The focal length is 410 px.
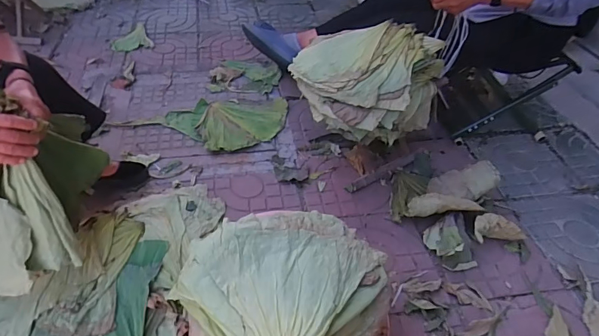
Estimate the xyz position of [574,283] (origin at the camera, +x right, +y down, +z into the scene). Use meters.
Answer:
(0.713, 0.299, 1.056)

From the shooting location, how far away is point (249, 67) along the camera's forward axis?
1.805 meters

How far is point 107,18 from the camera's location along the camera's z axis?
2.161 m

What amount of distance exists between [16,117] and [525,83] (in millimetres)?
1793

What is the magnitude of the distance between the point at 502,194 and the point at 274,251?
840mm

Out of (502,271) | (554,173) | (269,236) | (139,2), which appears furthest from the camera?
(139,2)

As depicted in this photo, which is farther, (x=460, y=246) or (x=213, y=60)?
(x=213, y=60)

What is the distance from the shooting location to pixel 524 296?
3.353ft

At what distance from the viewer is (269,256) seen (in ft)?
2.704

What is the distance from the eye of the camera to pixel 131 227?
3.429ft

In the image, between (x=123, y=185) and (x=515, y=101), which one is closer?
(x=123, y=185)

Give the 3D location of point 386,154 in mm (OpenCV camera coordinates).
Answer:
(299, -46, 1394)

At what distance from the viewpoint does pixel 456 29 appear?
118.7 centimetres

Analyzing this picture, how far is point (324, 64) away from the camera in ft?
3.798

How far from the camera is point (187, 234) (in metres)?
1.049

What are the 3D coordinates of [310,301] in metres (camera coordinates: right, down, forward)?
(0.020, 0.243, 0.740)

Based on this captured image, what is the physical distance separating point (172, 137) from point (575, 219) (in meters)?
1.339

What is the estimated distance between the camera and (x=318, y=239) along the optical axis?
2.829 feet

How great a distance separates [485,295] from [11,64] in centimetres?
119.2

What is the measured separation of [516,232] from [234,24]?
1.687 metres

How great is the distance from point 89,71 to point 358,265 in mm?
1525

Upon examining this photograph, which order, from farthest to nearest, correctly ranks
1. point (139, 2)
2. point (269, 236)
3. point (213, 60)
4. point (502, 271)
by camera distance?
point (139, 2) > point (213, 60) > point (502, 271) > point (269, 236)

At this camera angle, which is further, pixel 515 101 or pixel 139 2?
pixel 139 2
